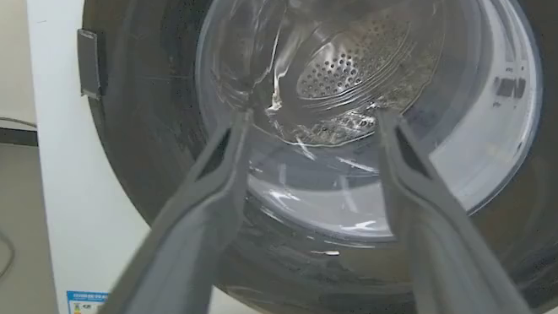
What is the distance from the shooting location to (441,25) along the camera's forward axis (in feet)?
1.43

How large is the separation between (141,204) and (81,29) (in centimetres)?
19.4

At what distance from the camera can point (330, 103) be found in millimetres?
498

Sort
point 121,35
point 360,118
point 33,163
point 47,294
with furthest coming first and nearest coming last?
point 33,163, point 47,294, point 360,118, point 121,35

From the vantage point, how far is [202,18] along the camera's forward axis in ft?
1.34

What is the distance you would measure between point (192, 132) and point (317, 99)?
0.15 metres

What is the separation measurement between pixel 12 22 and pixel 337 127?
83.4 cm

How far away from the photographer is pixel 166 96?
0.43m

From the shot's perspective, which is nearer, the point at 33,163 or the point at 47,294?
the point at 47,294

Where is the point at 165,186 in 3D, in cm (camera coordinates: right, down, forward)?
(-12.1, 3.1, 46.7)

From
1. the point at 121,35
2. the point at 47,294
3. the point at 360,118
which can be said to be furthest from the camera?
the point at 47,294

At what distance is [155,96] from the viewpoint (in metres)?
0.42

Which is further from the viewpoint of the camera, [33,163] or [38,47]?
[33,163]

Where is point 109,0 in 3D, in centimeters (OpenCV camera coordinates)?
(-15.0, -13.8, 36.4)

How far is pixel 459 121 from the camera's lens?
491 millimetres

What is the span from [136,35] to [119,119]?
0.283 feet

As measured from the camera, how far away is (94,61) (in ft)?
1.26

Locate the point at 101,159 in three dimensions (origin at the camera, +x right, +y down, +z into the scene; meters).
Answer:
(-0.195, 0.001, 0.481)

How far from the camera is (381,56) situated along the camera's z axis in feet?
1.53

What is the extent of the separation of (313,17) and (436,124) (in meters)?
0.20

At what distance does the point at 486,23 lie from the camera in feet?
1.37

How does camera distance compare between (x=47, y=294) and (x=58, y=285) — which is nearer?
(x=58, y=285)

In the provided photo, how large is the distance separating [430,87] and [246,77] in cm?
22.1
